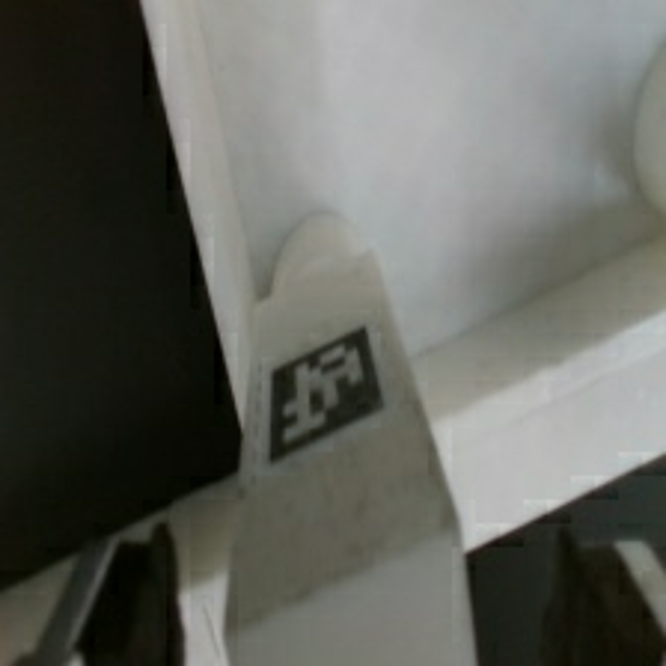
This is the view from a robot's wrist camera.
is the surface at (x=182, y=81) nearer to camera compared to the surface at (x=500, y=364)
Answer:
yes
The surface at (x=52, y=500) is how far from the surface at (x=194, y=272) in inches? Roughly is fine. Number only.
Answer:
3
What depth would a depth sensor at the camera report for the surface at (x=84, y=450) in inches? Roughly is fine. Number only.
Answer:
6
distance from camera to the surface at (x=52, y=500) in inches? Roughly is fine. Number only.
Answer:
6
